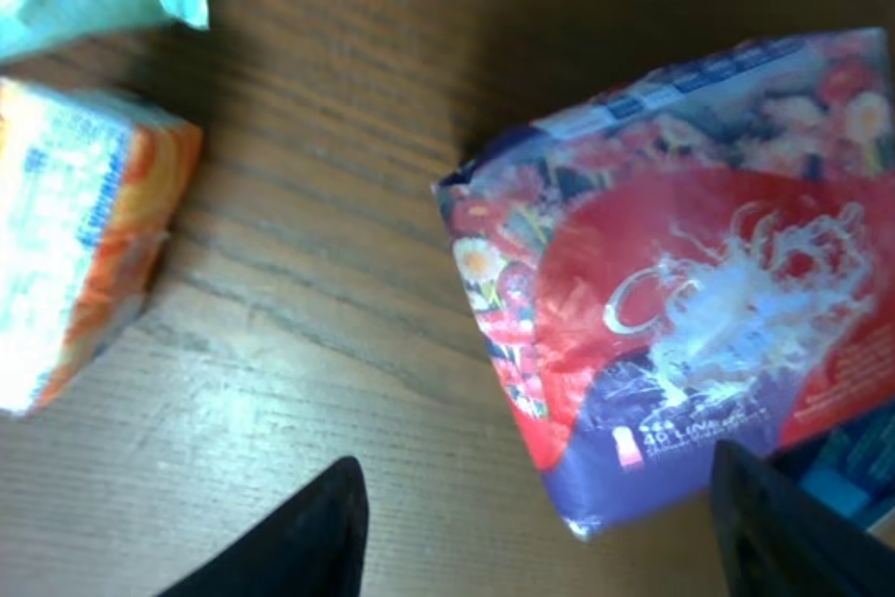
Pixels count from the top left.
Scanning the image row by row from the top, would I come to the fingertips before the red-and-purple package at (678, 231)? No.
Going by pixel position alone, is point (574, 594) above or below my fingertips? Below.
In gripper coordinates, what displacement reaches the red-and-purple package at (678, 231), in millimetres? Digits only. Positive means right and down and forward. 38, -31, 55
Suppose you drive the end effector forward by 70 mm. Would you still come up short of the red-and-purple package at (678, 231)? No.
